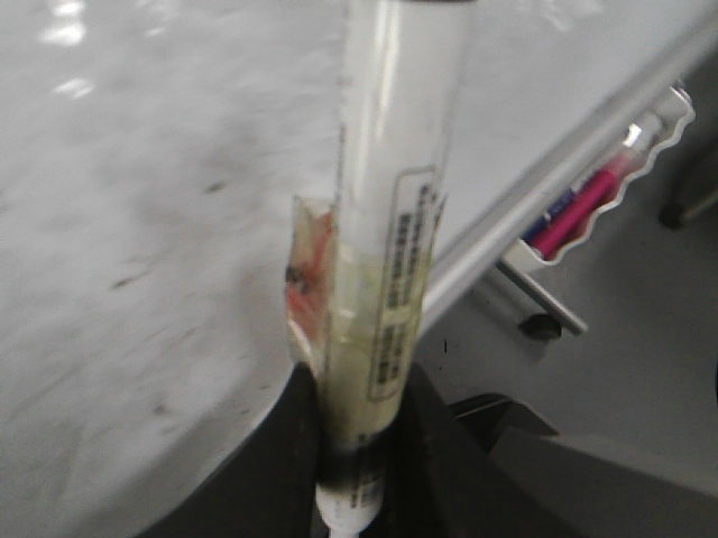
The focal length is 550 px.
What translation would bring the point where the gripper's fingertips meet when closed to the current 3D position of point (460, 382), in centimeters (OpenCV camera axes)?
(19.5, 23.1, 95.7)

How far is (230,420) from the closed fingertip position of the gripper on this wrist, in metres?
0.045

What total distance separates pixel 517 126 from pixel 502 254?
0.044 m

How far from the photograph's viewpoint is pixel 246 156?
12.4 centimetres

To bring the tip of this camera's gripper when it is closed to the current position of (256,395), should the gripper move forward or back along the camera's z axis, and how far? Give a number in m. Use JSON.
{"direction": "forward", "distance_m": 0.030}

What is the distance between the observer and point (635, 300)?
4.006 ft

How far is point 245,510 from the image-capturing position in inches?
2.57

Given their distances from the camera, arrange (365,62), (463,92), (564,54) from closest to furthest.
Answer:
(365,62) → (463,92) → (564,54)

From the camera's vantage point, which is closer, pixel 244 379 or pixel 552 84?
pixel 244 379

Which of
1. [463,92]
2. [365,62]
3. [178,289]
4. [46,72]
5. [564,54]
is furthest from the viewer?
[564,54]

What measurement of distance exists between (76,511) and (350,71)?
11.4 cm

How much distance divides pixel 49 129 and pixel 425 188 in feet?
0.224

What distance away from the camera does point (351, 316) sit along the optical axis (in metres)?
0.087

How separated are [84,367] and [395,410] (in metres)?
0.066

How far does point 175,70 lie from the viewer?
10.8cm

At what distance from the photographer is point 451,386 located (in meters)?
1.069

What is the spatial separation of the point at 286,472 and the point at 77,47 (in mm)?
79

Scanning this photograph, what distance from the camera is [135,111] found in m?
0.106

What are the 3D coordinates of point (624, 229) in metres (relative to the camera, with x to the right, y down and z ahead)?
(0.611, -0.040, 1.288)

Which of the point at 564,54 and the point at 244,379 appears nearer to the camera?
the point at 244,379

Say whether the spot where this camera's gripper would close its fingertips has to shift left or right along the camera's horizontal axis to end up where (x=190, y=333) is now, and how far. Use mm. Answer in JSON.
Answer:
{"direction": "left", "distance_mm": 39}

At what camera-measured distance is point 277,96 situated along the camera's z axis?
4.91 inches

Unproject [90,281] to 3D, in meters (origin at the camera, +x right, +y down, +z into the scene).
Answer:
(-0.053, 0.007, 0.111)

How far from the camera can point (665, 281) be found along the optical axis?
49.42 inches

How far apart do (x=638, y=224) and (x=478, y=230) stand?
4.168ft

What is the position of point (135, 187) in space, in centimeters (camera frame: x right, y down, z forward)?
(-4.5, -1.2, 11.1)

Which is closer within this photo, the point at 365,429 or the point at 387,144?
the point at 387,144
